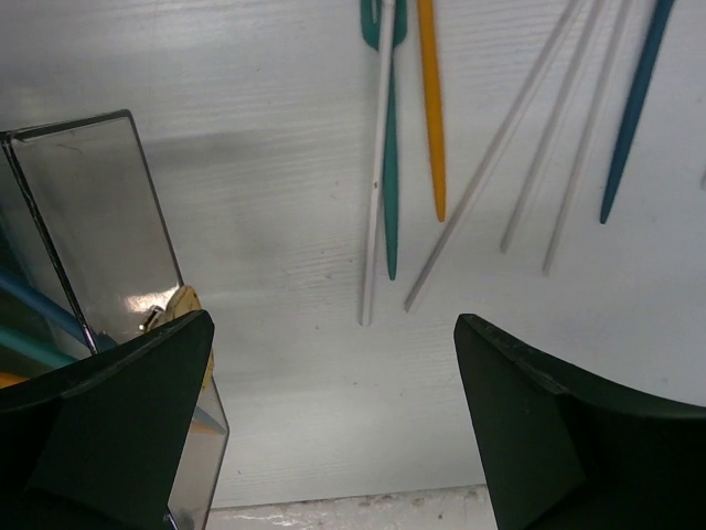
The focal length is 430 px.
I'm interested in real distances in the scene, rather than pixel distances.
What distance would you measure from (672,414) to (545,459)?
0.095 feet

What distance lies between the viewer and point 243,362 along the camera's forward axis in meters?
0.300

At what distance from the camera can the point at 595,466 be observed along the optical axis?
0.066 m

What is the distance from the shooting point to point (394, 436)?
1.091ft

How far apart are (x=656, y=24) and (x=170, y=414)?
274 mm

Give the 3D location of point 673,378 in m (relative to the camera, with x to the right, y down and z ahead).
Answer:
(0.237, 0.078, 0.311)

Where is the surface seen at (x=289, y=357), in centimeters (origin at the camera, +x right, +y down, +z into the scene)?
(-4.1, 5.9, 29.8)

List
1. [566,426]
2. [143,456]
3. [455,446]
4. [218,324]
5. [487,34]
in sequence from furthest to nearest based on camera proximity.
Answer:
[455,446] > [218,324] > [487,34] > [143,456] > [566,426]

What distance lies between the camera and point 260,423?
32.5 cm

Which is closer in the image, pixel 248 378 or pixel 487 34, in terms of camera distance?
pixel 487 34

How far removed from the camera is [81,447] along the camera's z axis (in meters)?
0.078

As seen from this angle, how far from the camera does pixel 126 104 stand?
0.226 m

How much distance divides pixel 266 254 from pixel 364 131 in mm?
93

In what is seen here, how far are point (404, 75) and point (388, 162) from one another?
4.5cm

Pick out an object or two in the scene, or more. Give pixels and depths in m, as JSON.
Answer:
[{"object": "teal fork", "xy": [391, 199], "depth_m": 0.248}, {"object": "chopstick", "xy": [378, 163], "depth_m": 0.240}, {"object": "orange fork", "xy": [430, 110], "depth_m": 0.226}]

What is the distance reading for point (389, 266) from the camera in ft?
0.880

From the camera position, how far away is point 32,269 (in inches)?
10.45

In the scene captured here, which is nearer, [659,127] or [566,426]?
[566,426]
